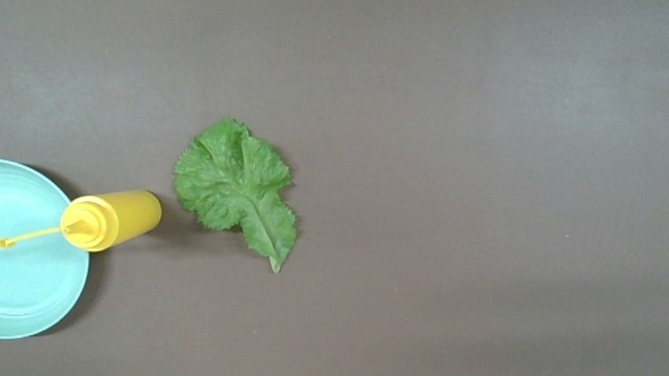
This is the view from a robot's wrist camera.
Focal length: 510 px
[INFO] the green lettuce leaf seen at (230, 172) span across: 10.3 cm
